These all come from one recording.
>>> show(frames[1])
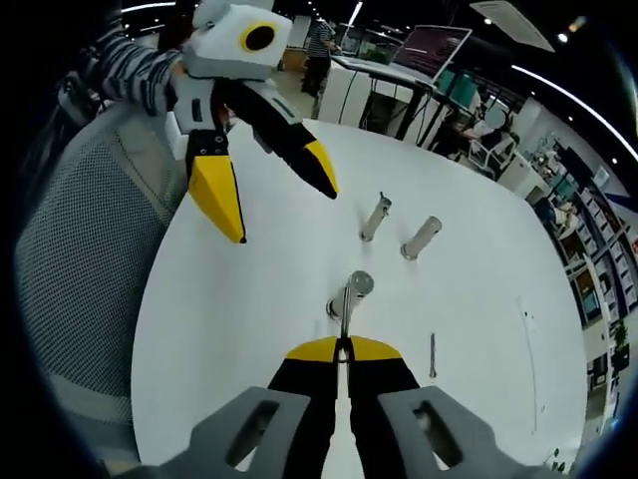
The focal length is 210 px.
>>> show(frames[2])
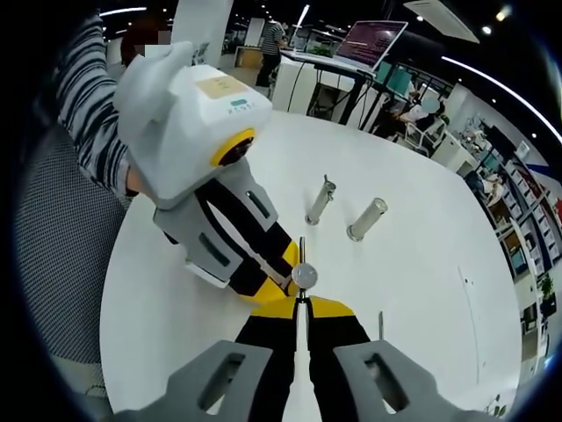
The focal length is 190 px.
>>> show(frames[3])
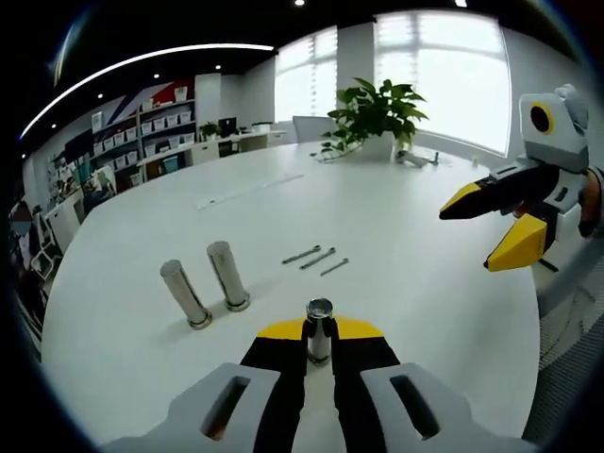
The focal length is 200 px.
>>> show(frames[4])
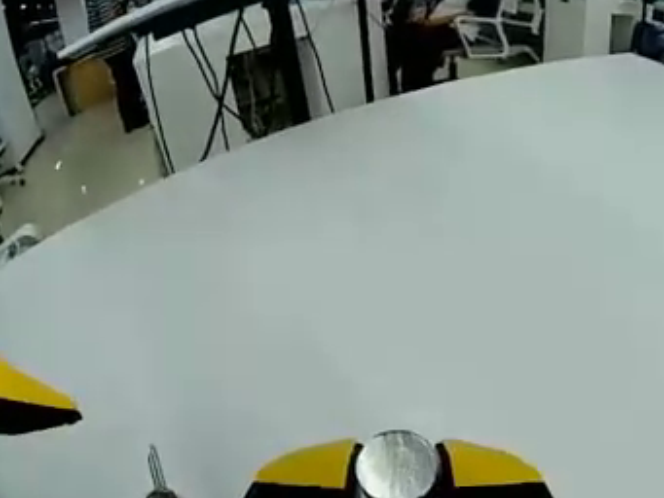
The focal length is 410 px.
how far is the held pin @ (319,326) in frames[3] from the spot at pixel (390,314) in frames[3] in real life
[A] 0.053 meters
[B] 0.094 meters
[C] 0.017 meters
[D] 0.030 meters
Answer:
[B]
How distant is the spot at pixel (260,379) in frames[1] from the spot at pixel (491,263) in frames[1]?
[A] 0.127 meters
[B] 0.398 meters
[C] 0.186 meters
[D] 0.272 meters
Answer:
[B]
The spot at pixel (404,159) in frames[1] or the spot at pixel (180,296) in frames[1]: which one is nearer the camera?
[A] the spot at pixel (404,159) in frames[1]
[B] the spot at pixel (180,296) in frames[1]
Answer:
[B]
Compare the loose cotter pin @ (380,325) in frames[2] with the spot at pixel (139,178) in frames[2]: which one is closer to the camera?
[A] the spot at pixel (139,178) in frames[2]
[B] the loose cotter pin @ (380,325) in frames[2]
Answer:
[A]
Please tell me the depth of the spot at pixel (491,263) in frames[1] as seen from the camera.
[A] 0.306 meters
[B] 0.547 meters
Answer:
[A]
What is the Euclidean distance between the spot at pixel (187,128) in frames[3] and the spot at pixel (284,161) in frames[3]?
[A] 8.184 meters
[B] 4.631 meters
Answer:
[B]
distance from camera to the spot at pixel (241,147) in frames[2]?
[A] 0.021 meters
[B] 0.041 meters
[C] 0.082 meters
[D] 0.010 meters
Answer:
[C]
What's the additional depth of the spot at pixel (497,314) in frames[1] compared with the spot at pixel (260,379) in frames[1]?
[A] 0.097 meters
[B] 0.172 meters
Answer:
[A]
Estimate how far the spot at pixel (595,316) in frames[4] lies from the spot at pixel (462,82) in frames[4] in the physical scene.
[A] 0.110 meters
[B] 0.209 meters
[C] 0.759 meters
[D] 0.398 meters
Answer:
[D]
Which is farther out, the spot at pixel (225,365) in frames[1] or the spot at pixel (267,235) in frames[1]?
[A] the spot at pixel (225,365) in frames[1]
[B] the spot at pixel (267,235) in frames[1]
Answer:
[B]
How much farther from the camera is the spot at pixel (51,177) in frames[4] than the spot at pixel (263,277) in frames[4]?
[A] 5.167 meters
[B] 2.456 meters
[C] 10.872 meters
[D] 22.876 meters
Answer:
[B]
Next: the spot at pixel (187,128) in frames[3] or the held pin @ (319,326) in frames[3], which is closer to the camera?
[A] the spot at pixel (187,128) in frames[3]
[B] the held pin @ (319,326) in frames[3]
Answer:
[B]
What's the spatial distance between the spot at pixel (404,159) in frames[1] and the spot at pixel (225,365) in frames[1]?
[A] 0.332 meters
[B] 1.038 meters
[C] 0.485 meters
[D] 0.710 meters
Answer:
[C]
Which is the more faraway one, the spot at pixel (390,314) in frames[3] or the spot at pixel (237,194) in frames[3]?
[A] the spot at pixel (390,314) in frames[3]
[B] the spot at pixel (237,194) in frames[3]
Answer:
[B]
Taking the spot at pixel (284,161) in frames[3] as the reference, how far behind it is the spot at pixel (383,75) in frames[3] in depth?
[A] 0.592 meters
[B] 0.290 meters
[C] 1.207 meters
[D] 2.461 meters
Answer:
[C]
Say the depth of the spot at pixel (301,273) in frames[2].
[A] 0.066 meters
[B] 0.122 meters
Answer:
[B]
